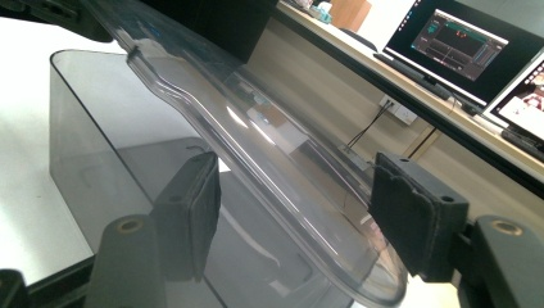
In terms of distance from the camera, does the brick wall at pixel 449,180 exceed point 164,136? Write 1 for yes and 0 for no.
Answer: I can't see the brick wall here.
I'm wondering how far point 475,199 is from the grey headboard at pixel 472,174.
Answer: I can't answer that: there isn't a grey headboard in the photo.
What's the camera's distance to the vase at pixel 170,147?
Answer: I don't see any vase in this image.
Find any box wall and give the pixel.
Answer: 82,128
